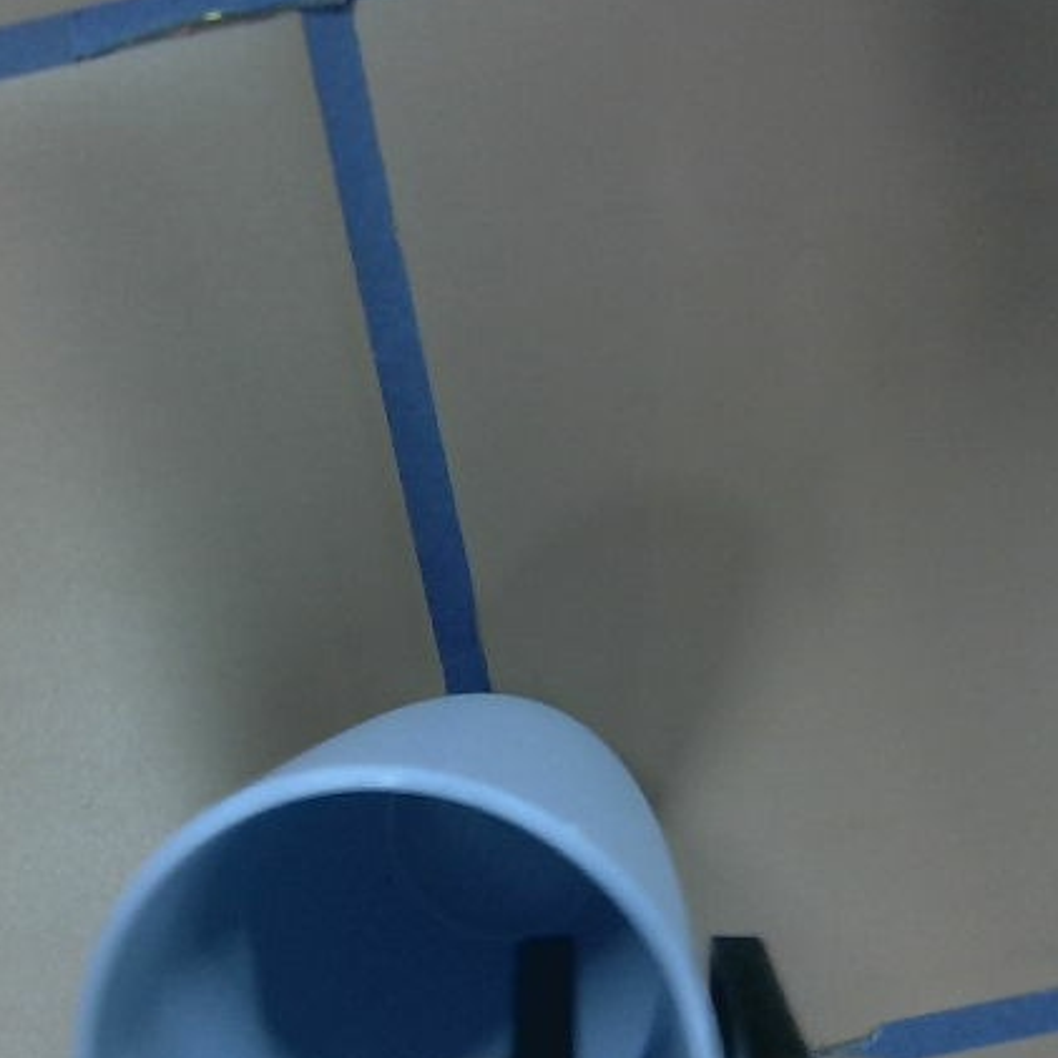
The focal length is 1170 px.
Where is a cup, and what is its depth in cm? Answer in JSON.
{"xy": [305, 953], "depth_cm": 18.9}
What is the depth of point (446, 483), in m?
0.238
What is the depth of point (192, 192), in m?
0.231
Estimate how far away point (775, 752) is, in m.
0.244
